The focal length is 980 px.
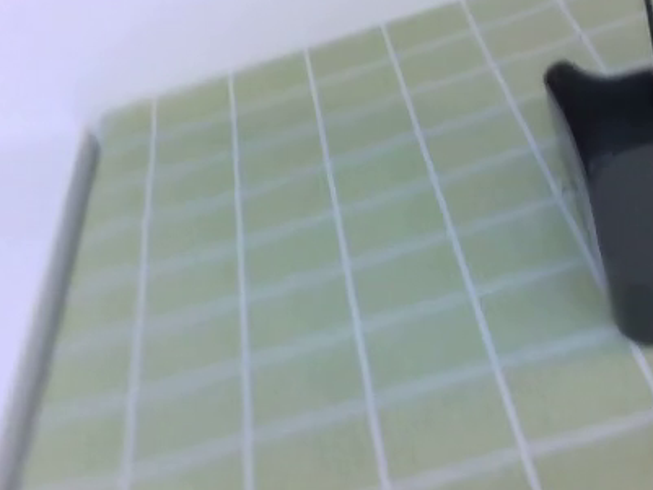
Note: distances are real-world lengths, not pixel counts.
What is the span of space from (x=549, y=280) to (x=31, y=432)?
9.08 inches

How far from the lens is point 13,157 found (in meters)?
0.631

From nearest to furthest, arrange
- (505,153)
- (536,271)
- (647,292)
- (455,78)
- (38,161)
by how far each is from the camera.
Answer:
(647,292), (536,271), (505,153), (455,78), (38,161)

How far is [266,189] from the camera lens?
0.517 m

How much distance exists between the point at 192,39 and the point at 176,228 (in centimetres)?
14.8

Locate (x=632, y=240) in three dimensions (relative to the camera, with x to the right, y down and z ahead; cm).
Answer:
(12.8, -0.2, 40.8)

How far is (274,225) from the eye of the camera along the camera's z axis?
19.38 inches

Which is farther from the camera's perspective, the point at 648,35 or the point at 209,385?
the point at 648,35

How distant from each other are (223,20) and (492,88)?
0.179 meters

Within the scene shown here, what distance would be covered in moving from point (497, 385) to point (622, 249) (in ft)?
0.278

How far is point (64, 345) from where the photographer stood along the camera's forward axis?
0.473 m

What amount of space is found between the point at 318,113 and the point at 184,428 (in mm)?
220

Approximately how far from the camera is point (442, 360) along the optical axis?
0.390 meters

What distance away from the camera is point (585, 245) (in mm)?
413

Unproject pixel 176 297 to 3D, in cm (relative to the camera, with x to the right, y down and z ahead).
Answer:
(-7.1, 2.5, 47.4)

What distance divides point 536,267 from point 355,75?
211 mm

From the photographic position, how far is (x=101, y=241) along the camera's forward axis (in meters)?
0.528

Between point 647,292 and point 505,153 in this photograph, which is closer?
point 647,292

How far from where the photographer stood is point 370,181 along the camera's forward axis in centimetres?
49.5

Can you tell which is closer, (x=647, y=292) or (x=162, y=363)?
(x=647, y=292)

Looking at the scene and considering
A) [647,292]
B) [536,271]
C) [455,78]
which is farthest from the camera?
[455,78]

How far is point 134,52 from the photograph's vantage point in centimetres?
60.7

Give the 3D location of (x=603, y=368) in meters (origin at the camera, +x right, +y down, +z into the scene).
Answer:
(0.102, 0.046, 0.362)
